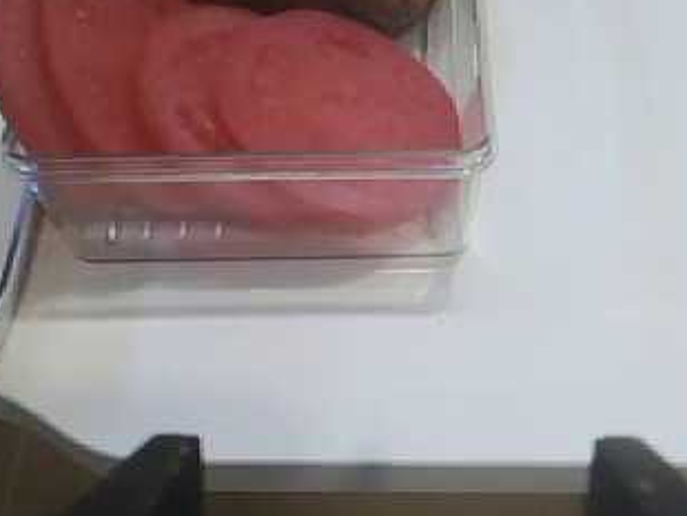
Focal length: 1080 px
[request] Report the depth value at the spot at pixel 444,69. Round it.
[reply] 36 cm
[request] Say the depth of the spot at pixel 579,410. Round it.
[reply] 29 cm
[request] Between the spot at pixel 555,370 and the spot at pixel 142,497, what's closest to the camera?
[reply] the spot at pixel 142,497
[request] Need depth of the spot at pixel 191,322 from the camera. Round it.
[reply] 31 cm
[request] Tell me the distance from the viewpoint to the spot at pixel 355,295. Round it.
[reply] 32 cm
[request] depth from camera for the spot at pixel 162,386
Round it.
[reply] 30 cm
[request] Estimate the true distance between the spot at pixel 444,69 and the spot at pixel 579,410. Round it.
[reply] 13 cm
